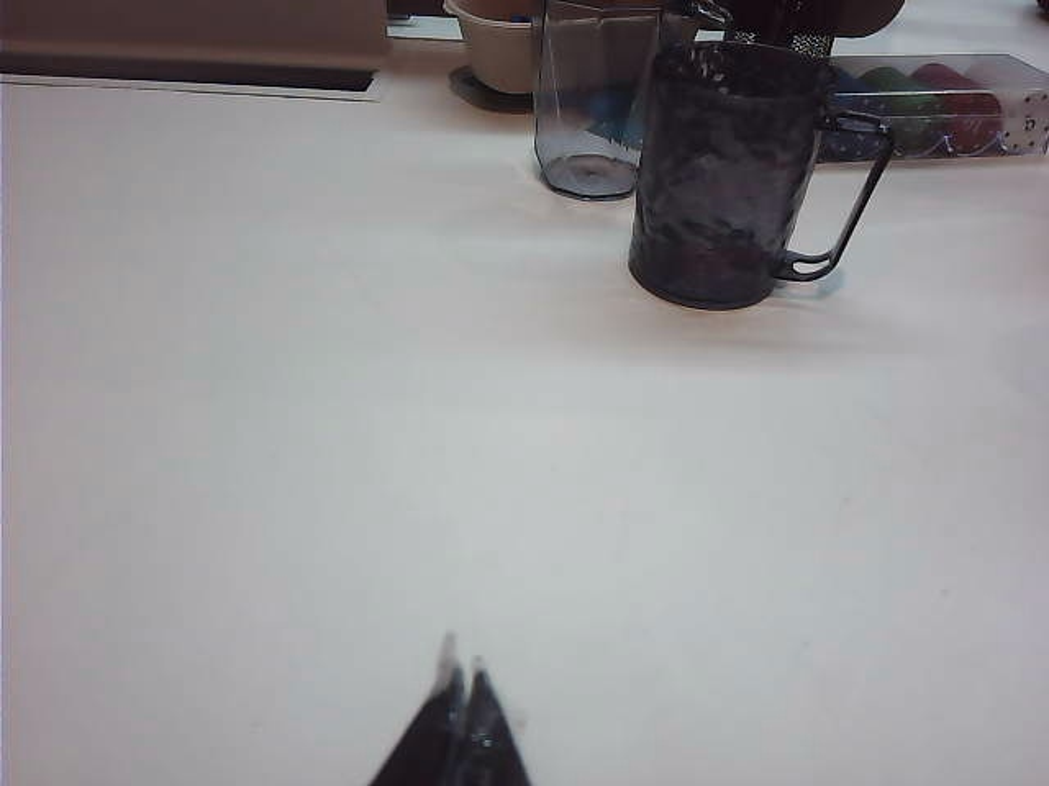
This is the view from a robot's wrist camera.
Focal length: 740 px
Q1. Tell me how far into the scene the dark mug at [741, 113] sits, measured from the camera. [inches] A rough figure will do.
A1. 11 in.

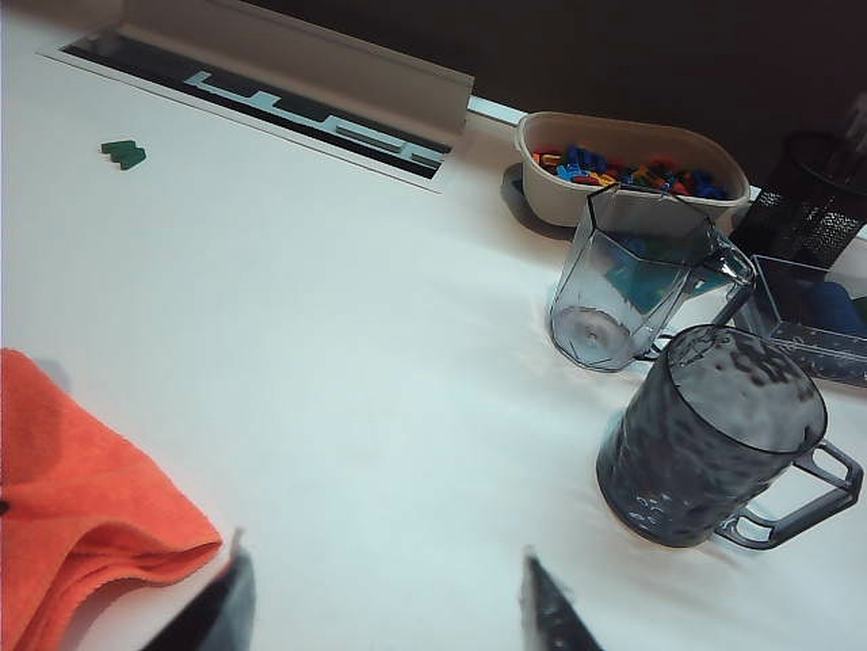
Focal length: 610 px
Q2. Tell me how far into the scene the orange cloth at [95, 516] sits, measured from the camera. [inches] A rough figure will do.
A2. 11 in.

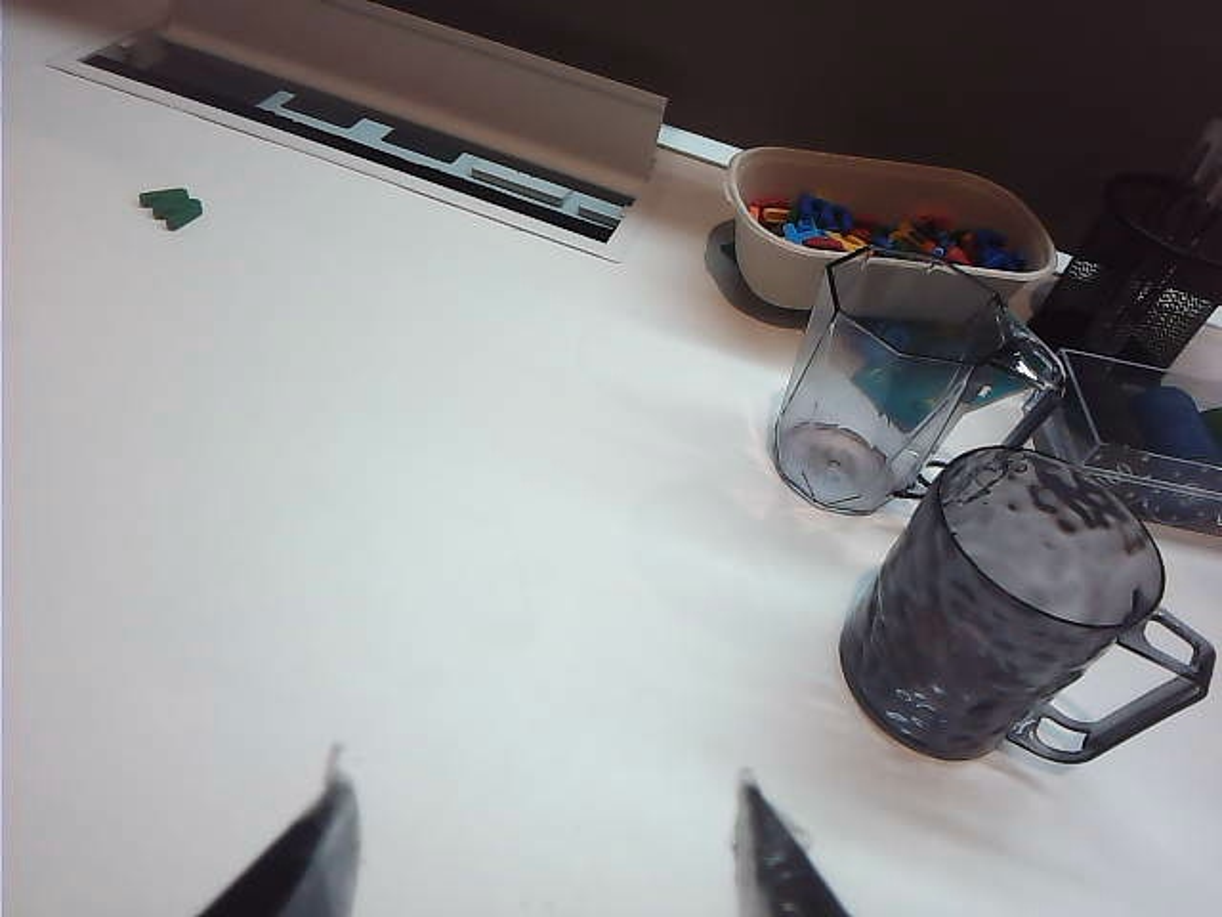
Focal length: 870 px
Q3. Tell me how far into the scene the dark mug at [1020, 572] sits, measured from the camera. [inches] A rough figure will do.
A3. 13 in.

